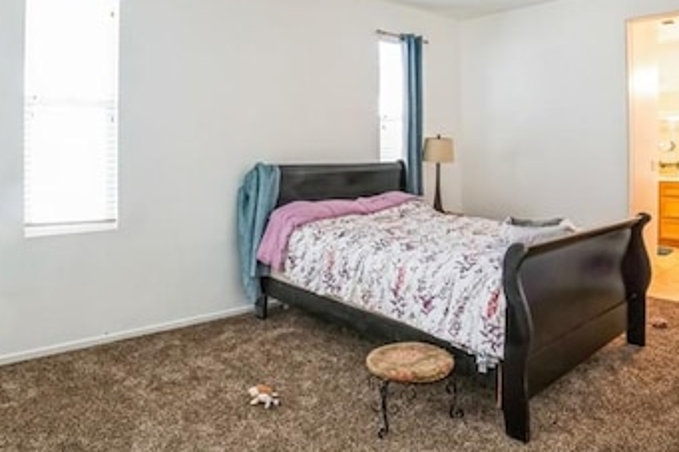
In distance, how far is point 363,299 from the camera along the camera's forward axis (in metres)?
3.31

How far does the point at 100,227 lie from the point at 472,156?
398 centimetres

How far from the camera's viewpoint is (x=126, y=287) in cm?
376

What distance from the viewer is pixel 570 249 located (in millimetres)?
2899

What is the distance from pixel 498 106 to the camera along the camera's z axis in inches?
228

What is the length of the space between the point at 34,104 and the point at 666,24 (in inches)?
241

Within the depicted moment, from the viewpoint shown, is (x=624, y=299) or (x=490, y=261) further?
(x=624, y=299)

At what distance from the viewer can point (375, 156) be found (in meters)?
5.25

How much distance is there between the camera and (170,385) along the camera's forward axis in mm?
3078

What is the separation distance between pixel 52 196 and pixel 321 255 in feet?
5.65

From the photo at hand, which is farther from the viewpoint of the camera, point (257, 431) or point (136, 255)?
point (136, 255)

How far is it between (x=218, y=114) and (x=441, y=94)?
9.12 feet

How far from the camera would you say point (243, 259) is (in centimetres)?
420

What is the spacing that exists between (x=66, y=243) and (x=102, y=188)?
0.41 meters

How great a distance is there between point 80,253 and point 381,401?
208 centimetres

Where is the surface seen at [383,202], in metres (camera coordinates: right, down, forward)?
(0.35, -0.22, 4.60)

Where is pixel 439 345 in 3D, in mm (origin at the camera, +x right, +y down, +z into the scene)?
(489, 573, 2907)

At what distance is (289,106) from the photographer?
450 centimetres

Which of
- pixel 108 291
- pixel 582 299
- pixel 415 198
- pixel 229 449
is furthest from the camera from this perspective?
pixel 415 198

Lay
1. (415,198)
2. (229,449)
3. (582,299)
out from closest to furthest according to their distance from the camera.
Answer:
(229,449) → (582,299) → (415,198)

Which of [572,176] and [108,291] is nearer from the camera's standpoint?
[108,291]

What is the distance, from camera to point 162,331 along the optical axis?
3.92 meters

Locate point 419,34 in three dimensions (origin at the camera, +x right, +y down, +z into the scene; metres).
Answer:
(0.81, -1.96, 5.51)
